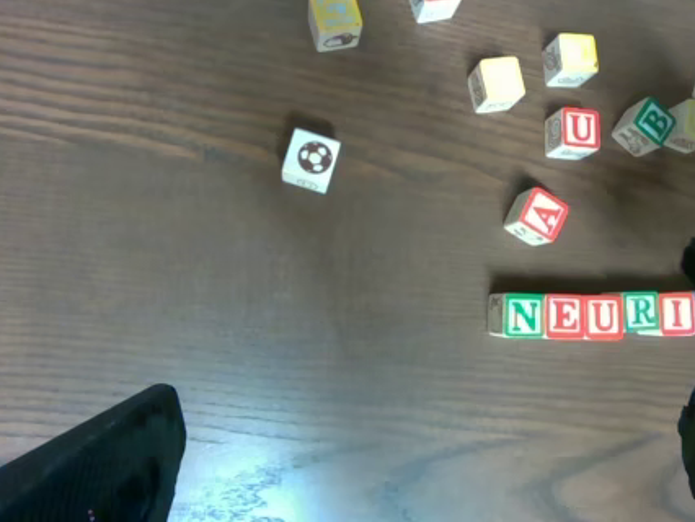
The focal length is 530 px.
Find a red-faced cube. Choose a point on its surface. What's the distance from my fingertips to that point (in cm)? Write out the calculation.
Where the fingertips would meet: pixel (422, 417), depth: about 9.5 cm
Red-faced cube: pixel (575, 123), depth: about 38.9 cm
Forward = object depth - fingertip depth = 38.9 - 9.5 = 29.4 cm
Right of the fingertips: about 10.9 cm
Down from the fingertips: about -11.2 cm
Distance = sqrt(forward^2 + right^2 + down^2) = sqrt(29.4^2 + 10.9^2 + (-11.2)^2) = 33.3 cm
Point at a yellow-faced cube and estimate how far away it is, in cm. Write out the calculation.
Position in the image: (335, 17)
Opposite edges: (311, 22), (361, 14)
Apparent span = sqrt((361 - 311)^2 + (22 - 14)^2) = 51 px
Actual span: about 3.4 cm
Depth = focal length * actual span / apparent span = 530 * 3.4 / 51 = 35.3 cm
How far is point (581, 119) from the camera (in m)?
0.391
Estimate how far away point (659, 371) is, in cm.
41.1
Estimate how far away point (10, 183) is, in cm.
32.1
